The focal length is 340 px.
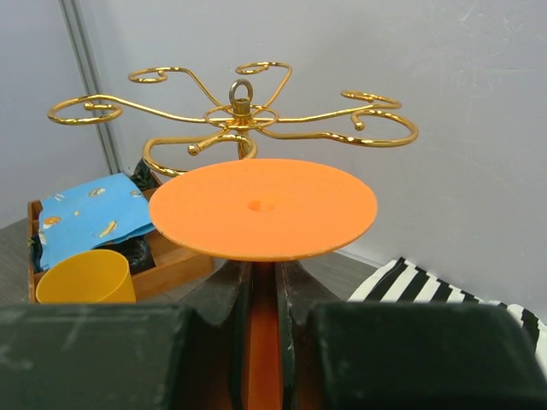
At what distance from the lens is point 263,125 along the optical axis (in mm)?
243

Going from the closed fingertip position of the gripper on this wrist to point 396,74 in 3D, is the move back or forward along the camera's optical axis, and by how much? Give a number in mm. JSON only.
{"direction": "forward", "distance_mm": 301}

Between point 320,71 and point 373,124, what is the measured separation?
0.372ft

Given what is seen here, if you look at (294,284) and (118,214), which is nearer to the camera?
(294,284)

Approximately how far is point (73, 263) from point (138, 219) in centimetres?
20.1

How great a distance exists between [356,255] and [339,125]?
0.239 metres

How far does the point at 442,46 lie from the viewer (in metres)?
0.408

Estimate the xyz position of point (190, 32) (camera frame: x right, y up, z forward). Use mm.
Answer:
(-143, 319, 603)

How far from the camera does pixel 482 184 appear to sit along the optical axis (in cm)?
45.3

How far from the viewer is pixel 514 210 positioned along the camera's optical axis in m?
0.446

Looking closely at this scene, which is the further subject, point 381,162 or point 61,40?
point 61,40

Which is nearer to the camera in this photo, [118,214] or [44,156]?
[118,214]

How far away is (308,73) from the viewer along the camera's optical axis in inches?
20.35

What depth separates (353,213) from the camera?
104 millimetres

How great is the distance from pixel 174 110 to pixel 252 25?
10.49 inches

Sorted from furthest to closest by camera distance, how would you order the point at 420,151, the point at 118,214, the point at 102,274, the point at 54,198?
the point at 54,198 → the point at 118,214 → the point at 420,151 → the point at 102,274

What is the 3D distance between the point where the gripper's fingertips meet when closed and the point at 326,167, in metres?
0.045

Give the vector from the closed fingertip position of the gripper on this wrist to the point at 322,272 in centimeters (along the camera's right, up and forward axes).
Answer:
(9.3, -8.9, 41.8)

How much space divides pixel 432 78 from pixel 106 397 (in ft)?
1.622

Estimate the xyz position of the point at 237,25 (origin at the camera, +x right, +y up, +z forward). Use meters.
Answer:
(-0.052, 0.301, 0.545)

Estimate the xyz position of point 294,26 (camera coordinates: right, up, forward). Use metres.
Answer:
(0.038, 0.272, 0.496)

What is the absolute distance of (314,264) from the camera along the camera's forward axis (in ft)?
1.912

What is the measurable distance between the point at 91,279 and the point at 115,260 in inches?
1.53

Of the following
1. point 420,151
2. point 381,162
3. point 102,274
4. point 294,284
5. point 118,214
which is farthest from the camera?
point 118,214

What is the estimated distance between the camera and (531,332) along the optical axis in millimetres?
444

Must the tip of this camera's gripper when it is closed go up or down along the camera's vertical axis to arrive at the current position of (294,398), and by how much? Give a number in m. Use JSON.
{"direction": "down", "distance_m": 0.020}

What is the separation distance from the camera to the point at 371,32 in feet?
1.453
